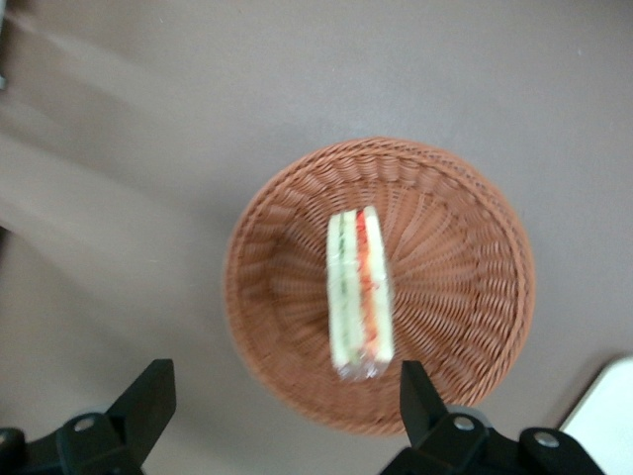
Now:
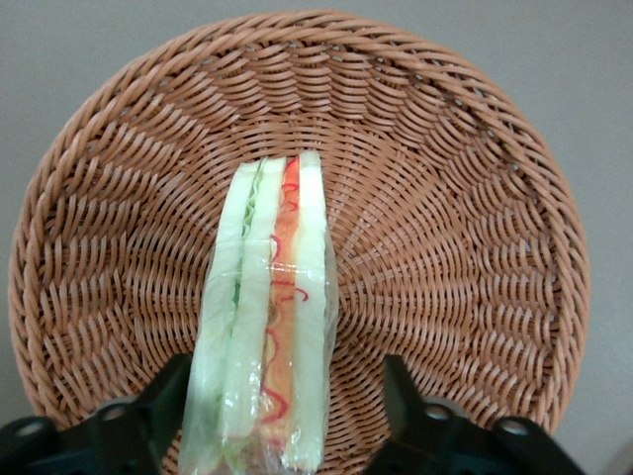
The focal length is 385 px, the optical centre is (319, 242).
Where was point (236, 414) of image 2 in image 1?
[354, 340]
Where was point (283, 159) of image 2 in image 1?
[354, 211]
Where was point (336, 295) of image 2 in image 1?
[391, 283]
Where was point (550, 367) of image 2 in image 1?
[515, 313]
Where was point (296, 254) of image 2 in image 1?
[370, 266]
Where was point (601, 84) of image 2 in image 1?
[545, 138]
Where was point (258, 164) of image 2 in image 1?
[341, 215]
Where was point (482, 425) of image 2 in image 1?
[482, 349]
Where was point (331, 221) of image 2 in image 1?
[384, 240]
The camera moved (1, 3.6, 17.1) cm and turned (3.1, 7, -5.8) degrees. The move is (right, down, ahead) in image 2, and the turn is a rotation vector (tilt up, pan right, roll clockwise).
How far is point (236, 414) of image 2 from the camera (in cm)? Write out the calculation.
In image 1: (354, 340)
Lens distortion: small
With the camera's turn undone = (354, 340) rotated by (-3.1, -7, 5.8) degrees = (296, 363)
Shift in x = 296 - 236 = 60 px
Pixels from centre = 296 - 319 = -23 px
Depth = (focal length * move right - pixels from centre * move ahead) / shift = (385 * 1 - (-23) * 17.1) / 60 = (385 - (-393.3)) / 60 = 778.3 / 60 = 13.0 cm
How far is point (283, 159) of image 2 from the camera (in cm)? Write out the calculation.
In image 1: (354, 211)
Lens distortion: small
With the camera's turn undone = (354, 211) rotated by (-3.1, -7, 5.8) degrees = (309, 233)
Shift in y = 233 - 159 = 74 px
Pixels from centre = 233 - 242 = -9 px
Depth = (focal length * move down - pixels from centre * move ahead) / shift = (385 * 3.6 - (-9) * 17.1) / 74 = (1386 - (-153.9)) / 74 = 1539.9 / 74 = 20.8 cm
